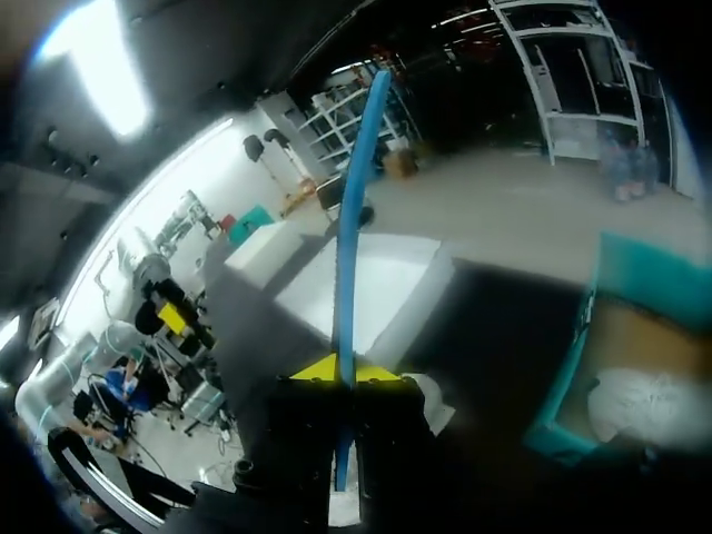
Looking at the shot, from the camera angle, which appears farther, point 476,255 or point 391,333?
point 476,255

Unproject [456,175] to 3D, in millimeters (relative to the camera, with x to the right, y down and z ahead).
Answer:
(1268, -1093, 2408)

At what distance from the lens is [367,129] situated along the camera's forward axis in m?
0.089

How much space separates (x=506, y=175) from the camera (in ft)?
6.194

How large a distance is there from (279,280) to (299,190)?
402.2cm

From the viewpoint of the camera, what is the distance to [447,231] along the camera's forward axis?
5.903 feet

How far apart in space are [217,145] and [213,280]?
129.72 inches

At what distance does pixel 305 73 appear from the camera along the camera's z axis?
352.2cm

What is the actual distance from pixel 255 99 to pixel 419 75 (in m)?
3.215

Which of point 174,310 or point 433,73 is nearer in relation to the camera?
point 174,310

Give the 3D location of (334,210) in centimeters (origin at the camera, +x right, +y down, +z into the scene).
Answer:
(-10.6, -41.5, 167.1)

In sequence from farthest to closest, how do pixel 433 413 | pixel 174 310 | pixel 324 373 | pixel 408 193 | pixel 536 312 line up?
pixel 408 193, pixel 536 312, pixel 433 413, pixel 174 310, pixel 324 373

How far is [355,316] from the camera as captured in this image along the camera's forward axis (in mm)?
574

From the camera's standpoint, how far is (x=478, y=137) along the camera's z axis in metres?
2.901

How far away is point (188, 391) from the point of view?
4.782 feet

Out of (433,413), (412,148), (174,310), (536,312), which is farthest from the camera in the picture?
(412,148)

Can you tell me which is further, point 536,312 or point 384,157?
point 384,157

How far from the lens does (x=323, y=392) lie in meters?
0.079

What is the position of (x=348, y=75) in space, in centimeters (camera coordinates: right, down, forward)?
(-0.3, -394.7, 361.5)

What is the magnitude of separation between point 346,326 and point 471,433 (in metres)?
0.326

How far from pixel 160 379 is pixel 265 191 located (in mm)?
3652

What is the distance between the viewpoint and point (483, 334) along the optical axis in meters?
0.363

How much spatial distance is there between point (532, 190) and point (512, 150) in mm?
1060
